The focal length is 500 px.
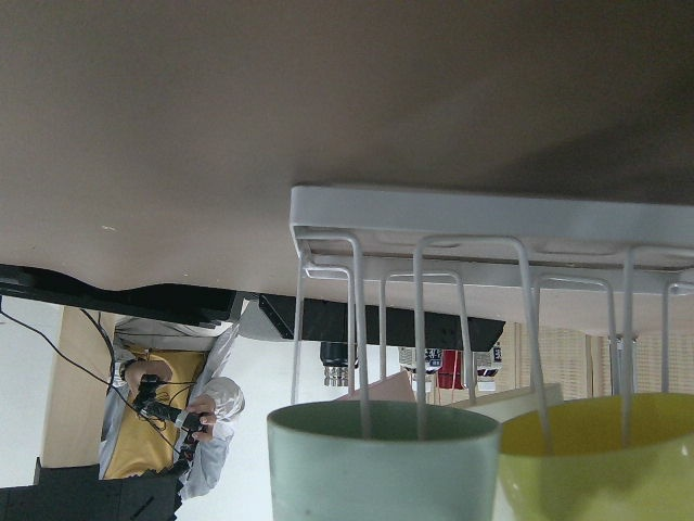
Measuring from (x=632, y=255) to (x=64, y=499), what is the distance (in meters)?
1.052

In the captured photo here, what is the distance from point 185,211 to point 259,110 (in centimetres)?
10.8

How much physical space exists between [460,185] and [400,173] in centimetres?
2.3

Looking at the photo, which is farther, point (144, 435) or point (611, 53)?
point (144, 435)

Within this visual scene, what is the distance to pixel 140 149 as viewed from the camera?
15.4 cm

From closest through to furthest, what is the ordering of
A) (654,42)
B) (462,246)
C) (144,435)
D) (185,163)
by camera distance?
(654,42) → (185,163) → (462,246) → (144,435)

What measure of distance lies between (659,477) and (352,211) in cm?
12.0

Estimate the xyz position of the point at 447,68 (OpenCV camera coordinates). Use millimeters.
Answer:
(20, -40, 103)

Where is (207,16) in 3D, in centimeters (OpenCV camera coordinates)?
(-2.5, -4.4, 9.1)

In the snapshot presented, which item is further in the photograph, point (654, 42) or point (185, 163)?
point (185, 163)

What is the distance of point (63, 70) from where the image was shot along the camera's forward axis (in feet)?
0.362

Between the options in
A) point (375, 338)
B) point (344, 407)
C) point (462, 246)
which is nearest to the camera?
point (344, 407)

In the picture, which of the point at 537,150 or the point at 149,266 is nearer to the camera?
the point at 537,150

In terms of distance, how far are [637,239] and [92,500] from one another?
106.9 cm

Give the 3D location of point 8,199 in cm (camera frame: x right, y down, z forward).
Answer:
(-14.6, -2.8, 21.6)

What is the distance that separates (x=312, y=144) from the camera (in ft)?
0.473

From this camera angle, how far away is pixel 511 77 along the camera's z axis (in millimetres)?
105

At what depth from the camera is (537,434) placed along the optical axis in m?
0.196

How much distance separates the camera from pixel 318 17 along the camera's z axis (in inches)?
3.52

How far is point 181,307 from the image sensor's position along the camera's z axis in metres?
0.530

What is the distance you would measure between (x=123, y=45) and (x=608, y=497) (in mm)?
167

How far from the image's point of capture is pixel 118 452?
1.477 m

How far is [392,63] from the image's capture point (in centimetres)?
10.2
